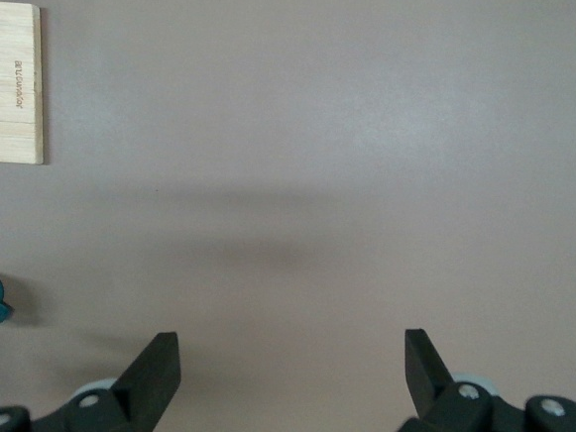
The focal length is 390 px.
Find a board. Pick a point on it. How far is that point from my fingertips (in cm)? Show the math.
Where the fingertips would meet: pixel (294, 335), depth ≈ 16.4 cm
Board: pixel (21, 48), depth ≈ 57.3 cm
Ahead = object depth - fingertip depth = 57.3 - 16.4 = 40.9 cm
Right of the fingertips ≈ -43.9 cm
Down from the fingertips ≈ -28.3 cm
Distance = √(ahead² + right² + down²) = √(40.9² + (-43.9)² + (-28.3)²) = 66.3 cm
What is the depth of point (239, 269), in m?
0.612
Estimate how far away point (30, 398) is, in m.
0.650
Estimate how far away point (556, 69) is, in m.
0.556
